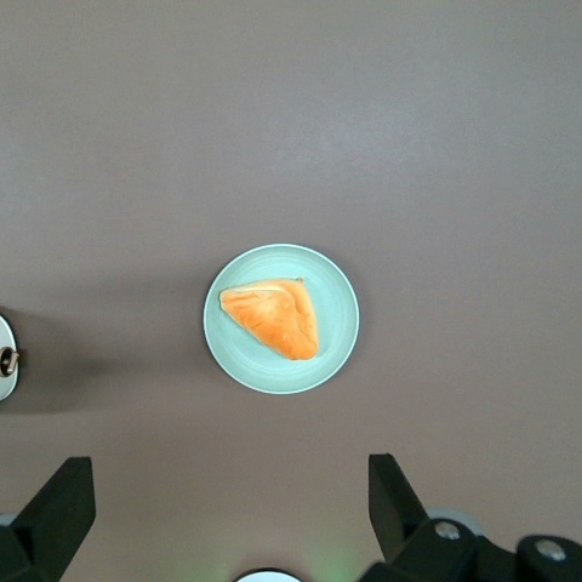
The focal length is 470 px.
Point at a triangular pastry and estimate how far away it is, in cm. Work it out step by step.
Position in the image: (272, 318)
Edge pixels: (261, 280), (279, 354)
Span in the image = sqrt((279 - 261)**2 + (354 - 280)**2) = 76 px
Real span ~ 9.8 cm
Distance from the camera = focal length * real span / span in the image = 470 * 9.8 / 76 = 60.6 cm
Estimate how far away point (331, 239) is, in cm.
60.7
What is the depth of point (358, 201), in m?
0.597
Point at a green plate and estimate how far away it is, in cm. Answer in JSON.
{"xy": [338, 352], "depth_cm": 62.1}
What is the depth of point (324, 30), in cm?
55.9
